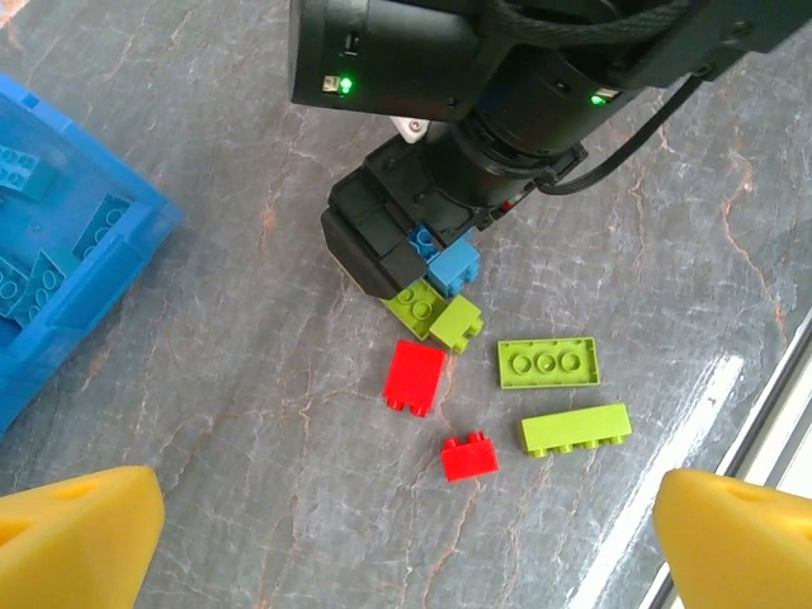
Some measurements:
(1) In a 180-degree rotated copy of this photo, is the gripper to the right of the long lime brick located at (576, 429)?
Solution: yes
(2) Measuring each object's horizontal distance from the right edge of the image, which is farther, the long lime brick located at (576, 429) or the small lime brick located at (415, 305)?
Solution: the small lime brick
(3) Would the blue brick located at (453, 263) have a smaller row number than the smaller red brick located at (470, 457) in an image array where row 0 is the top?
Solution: yes
